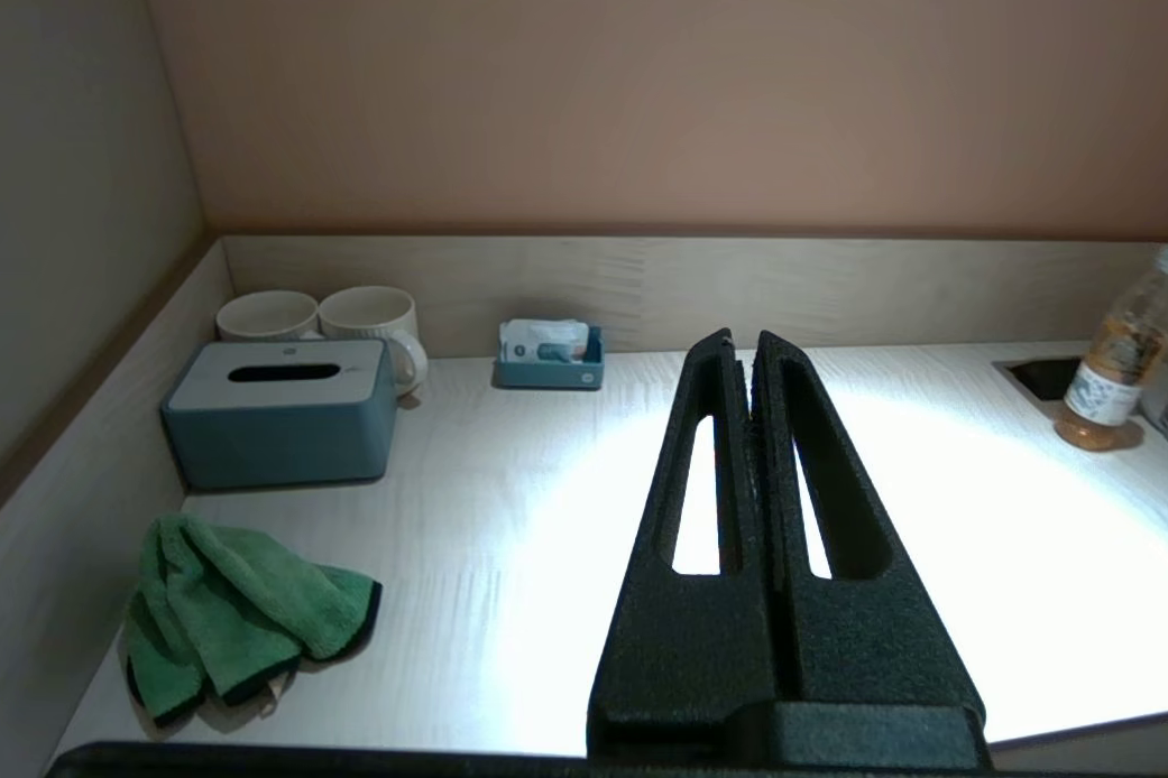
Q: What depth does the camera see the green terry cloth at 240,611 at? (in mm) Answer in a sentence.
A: From the viewpoint of this photo, the green terry cloth at 240,611 is 484 mm away.
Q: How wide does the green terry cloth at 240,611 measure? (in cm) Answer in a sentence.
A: The green terry cloth at 240,611 has a width of 13.9 cm.
